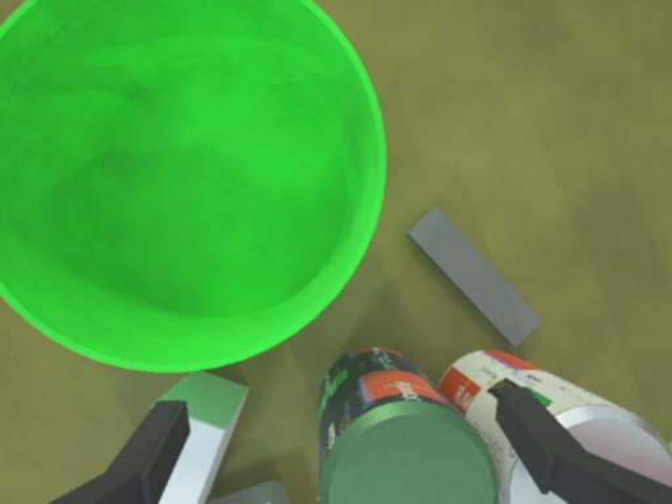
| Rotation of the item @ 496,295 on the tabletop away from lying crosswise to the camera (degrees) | 47 |
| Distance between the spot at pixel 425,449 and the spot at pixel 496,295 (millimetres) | 138 |
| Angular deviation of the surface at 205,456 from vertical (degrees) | 89 |
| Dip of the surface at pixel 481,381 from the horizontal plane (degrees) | 90 |
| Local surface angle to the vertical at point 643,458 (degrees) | 90 |
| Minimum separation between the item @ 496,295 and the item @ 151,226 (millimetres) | 39 |
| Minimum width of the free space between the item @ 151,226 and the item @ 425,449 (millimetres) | 42 |
